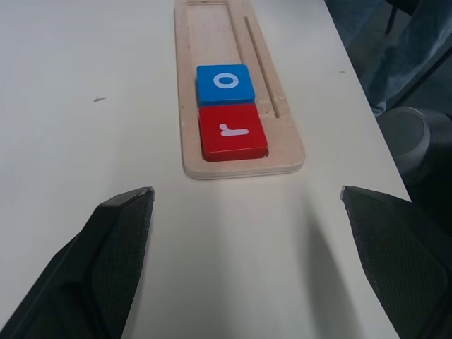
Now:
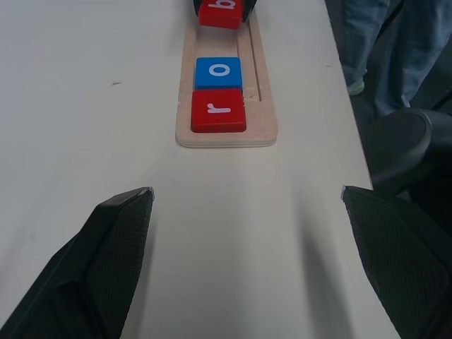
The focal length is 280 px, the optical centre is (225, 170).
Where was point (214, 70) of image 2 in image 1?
[220, 81]
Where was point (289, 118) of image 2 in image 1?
[311, 135]
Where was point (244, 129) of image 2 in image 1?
[267, 154]
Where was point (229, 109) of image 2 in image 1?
[247, 131]
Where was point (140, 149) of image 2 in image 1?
[141, 185]
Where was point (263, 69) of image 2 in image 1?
[273, 78]
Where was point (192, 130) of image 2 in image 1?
[204, 158]
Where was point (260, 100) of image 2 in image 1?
[278, 116]
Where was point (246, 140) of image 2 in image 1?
[271, 168]
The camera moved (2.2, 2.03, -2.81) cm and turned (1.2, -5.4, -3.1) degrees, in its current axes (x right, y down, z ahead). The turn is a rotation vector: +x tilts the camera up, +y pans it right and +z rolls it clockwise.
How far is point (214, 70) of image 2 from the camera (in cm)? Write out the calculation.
In image 1: (220, 81)
Lens distortion: small
With the camera's turn undone = (220, 81) rotated by (-1.2, 5.4, 3.1) degrees = (251, 88)
Parallax in x = 251 - 214 = 37 px
Pixels from centre = 251 - 225 = 26 px
Depth = (focal length * move right - pixels from centre * move ahead) / parallax = (280 * 2.2 - 26 * (-2.81)) / 37 = (616 - (-73.06)) / 37 = 689.06 / 37 = 18.6 cm
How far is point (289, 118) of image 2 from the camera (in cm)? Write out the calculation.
In image 1: (311, 135)
Lens distortion: small
With the camera's turn undone = (311, 135) rotated by (-1.2, 5.4, 3.1) degrees = (342, 145)
Parallax in x = 342 - 289 = 53 px
Pixels from centre = 342 - 225 = 117 px
Depth = (focal length * move right - pixels from centre * move ahead) / parallax = (280 * 2.2 - 117 * (-2.81)) / 53 = (616 - (-328.77)) / 53 = 944.77 / 53 = 17.8 cm
